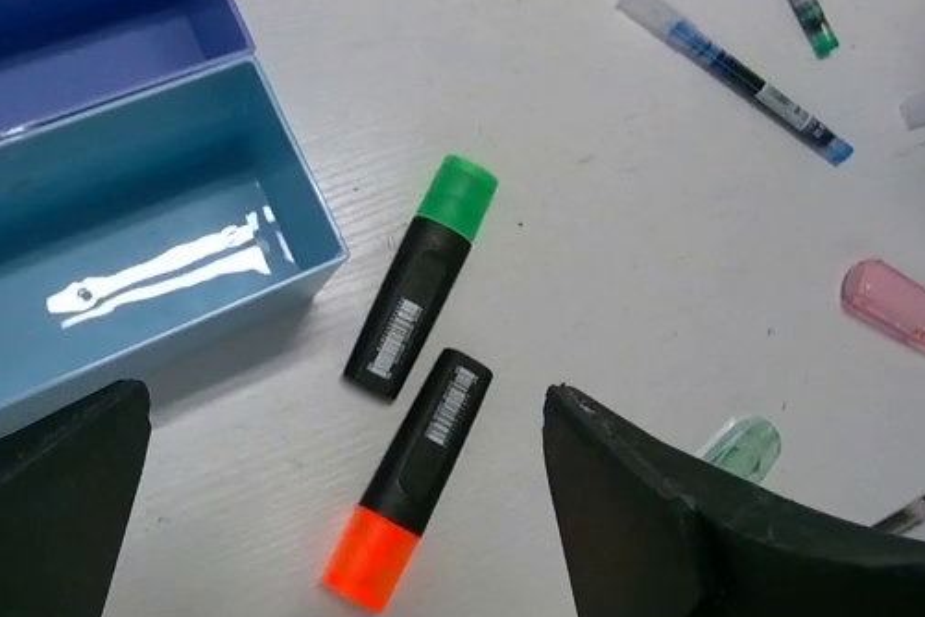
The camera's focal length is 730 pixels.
How broad is the green-capped marker at (420, 283)?
1.0 inches
Longest side of the green-capped marker at (420, 283) — how long?
4.1 inches
distance camera the green-capped marker at (420, 283)
11.6 inches
How far from the camera would you say the orange-capped marker at (410, 477) is?
11.0 inches
How far is it from the orange-capped marker at (410, 477) over to the green-capped marker at (420, 283)?
3.0 inches
